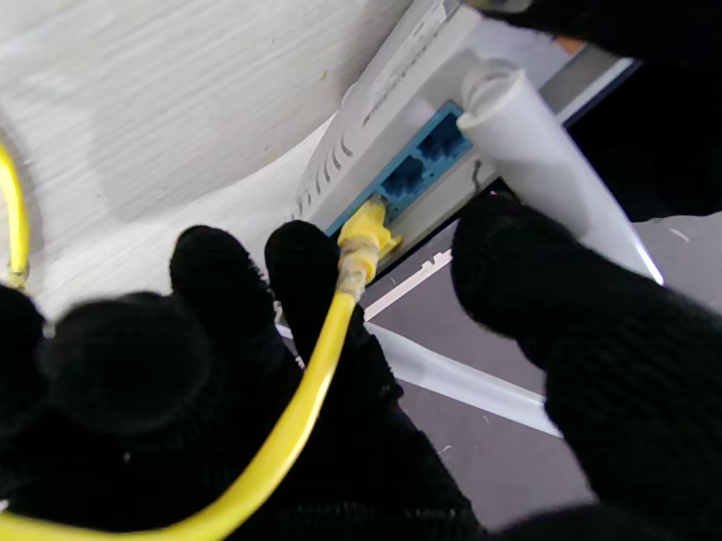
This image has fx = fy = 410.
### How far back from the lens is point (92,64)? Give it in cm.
10.5 cm.

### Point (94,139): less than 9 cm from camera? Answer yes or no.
No.

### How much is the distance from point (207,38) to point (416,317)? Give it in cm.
38.8 cm.

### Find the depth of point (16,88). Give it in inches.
3.7 in.

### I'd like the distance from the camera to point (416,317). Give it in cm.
47.6 cm.

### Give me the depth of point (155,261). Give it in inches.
8.2 in.

